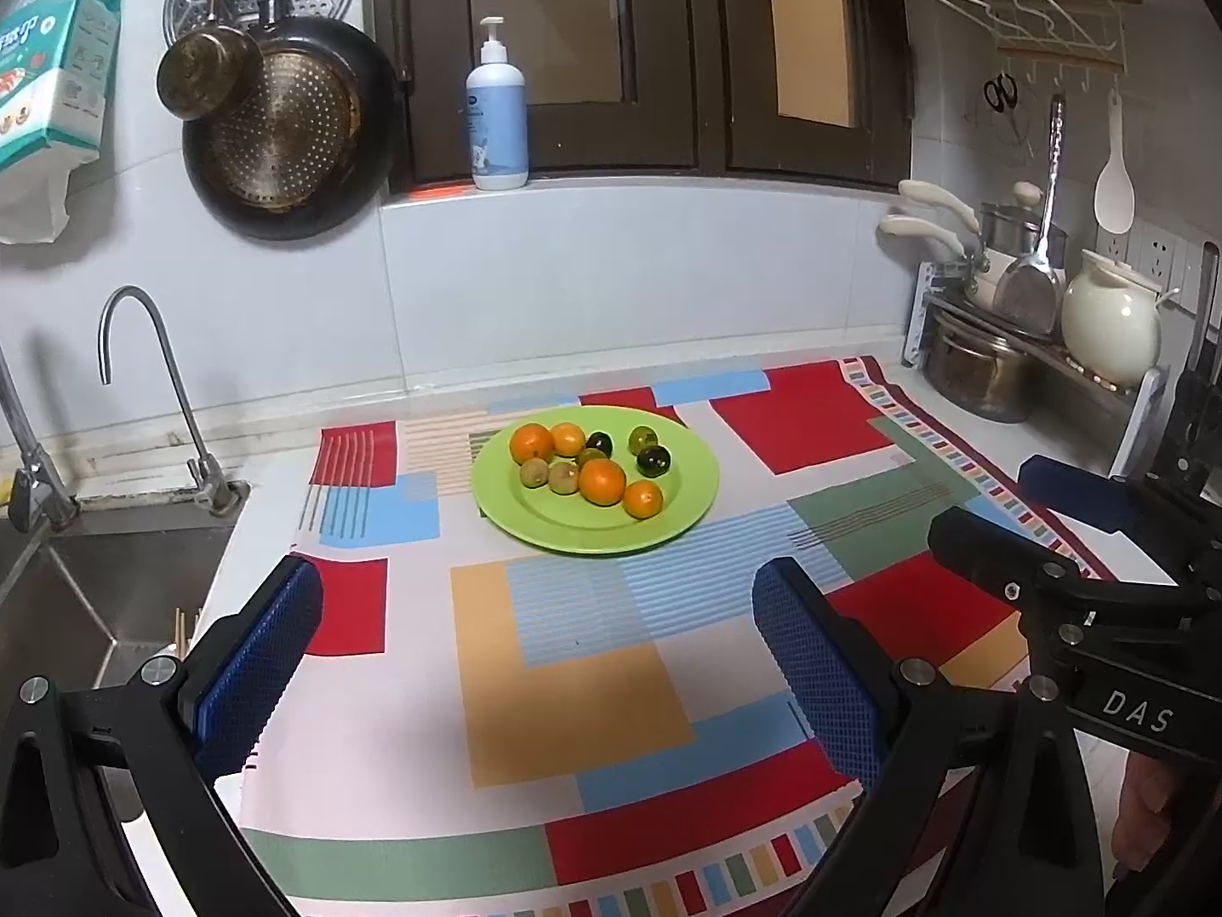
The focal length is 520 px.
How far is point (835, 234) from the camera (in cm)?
56.4
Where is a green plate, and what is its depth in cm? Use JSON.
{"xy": [565, 524], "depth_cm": 41.5}
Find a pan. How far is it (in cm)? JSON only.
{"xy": [295, 154], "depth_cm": 39.0}
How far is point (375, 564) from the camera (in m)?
0.390
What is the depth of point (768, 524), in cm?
40.0
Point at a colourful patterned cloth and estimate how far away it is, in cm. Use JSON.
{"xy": [545, 747], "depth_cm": 25.1}
